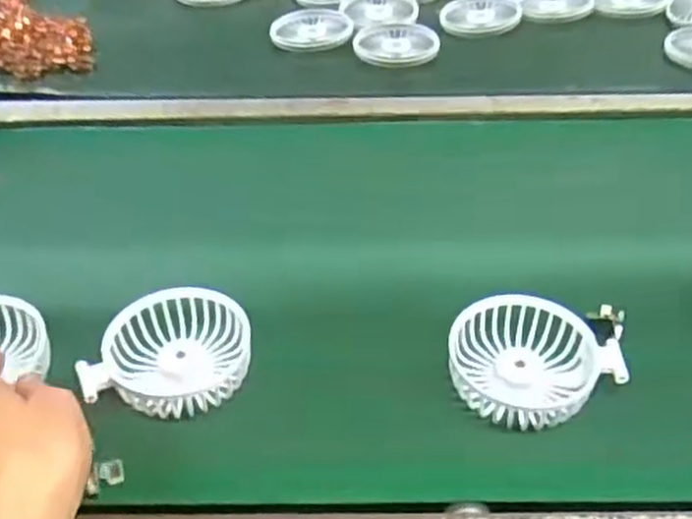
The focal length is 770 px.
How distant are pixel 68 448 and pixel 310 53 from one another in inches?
21.76

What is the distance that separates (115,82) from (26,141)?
14.2cm

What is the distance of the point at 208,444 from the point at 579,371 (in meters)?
0.23

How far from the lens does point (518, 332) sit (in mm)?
493

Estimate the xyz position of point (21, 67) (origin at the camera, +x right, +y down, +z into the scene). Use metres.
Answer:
(-0.325, -0.192, 0.770)

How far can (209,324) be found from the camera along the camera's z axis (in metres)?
0.50

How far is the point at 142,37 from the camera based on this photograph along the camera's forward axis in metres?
0.85

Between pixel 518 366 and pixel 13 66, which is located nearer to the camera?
pixel 518 366

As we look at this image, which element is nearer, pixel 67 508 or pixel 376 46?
pixel 67 508

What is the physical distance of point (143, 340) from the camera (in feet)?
1.61

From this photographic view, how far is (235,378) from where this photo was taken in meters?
0.47

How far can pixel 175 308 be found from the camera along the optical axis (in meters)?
0.51

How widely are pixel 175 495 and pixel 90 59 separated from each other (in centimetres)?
50.9

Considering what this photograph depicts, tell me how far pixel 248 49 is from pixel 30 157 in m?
0.27

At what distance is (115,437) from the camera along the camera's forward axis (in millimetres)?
448

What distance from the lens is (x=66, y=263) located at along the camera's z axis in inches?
26.65

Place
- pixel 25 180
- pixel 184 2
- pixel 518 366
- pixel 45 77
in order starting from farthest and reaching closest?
pixel 184 2 → pixel 45 77 → pixel 25 180 → pixel 518 366

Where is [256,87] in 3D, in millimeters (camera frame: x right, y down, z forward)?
(-90, -171, 770)

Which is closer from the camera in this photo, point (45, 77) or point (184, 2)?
point (45, 77)

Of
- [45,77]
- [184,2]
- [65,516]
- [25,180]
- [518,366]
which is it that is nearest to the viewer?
[65,516]

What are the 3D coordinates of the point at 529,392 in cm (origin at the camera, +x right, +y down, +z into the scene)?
(10.8, 7.9, 45.8)

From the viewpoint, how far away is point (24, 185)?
66.9cm

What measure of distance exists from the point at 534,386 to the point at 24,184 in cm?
46.5
